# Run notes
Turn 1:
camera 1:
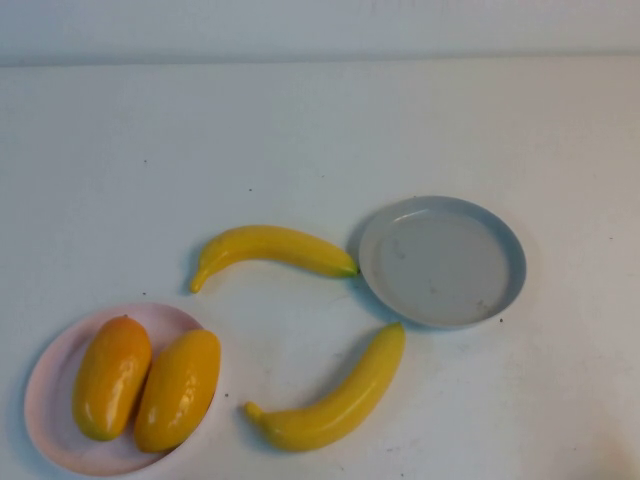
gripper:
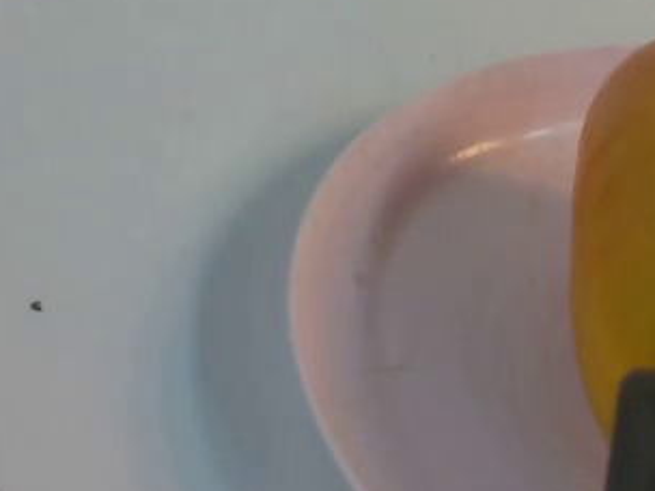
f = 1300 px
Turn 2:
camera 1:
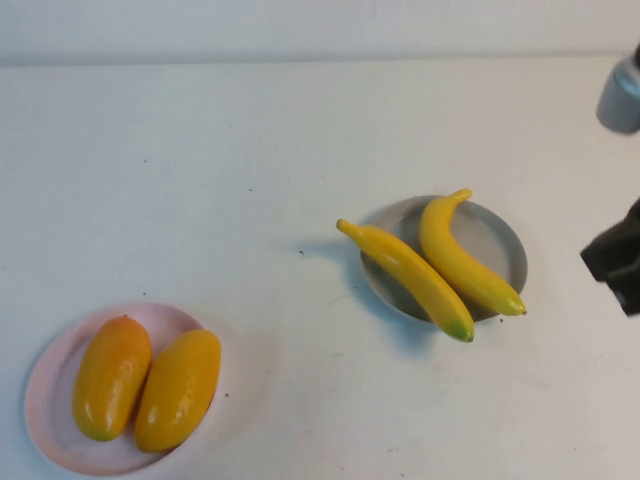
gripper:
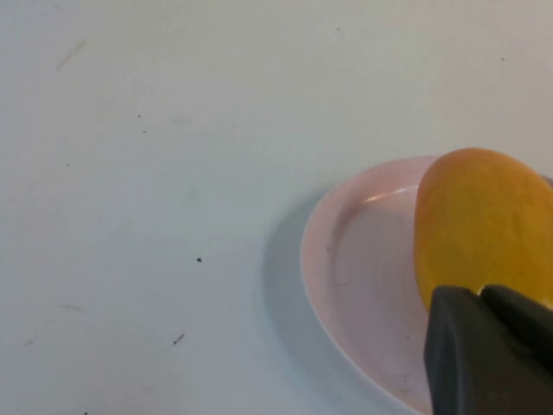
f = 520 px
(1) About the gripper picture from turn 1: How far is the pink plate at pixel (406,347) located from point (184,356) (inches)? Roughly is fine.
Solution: 2 in
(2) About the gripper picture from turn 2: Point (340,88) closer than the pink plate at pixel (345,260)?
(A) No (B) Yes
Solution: A
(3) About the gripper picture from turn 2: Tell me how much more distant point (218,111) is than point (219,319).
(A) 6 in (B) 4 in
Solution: A
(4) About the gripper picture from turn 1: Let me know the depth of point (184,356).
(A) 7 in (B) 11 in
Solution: B
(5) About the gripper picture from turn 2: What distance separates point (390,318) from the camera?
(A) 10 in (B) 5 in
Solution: A
